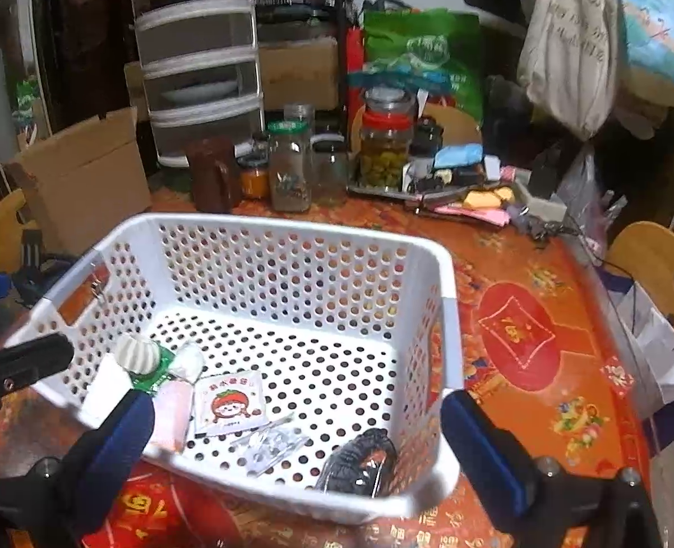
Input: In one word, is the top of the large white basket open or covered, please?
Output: Open
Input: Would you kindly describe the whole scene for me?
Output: A white plastic basket with holes in its sides and base sits on a table with a red and orange patterned cover, holding a few small items. Behind it are glass jars, a brown mug, a cardboard box, a set of drawers and assorted clutter. Dark gripper parts show at the left and right edges of the photo.
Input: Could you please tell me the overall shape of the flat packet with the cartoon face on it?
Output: Roughly square
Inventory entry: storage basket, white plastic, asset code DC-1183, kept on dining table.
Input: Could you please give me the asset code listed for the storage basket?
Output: DC-1183
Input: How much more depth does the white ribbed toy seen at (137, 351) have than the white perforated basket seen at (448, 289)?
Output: 3.8 cm
